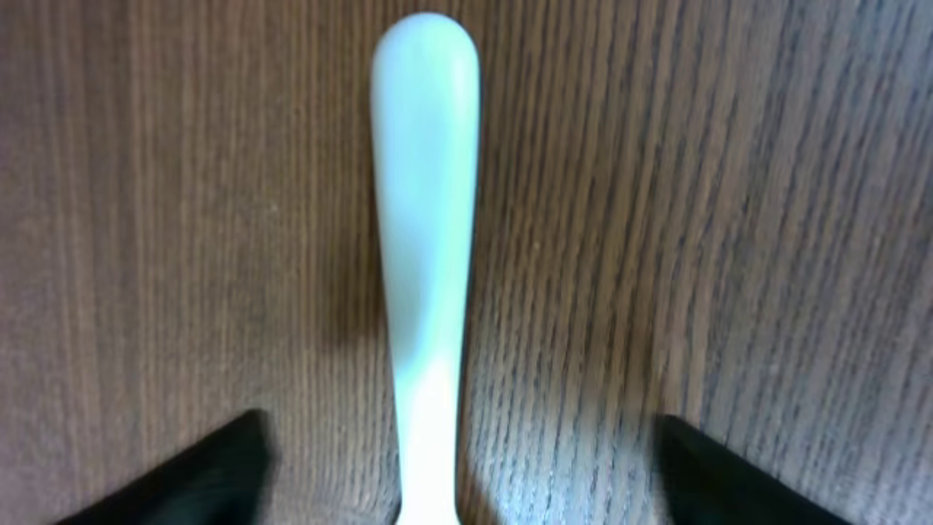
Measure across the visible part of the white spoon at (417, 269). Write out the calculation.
Actual size ≈ 1.9 cm
Opposite edges: (382, 269), (468, 269)
Apparent size = 468 - 382 = 86 px
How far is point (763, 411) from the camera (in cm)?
9.0
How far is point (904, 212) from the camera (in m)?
0.08
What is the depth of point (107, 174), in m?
0.12
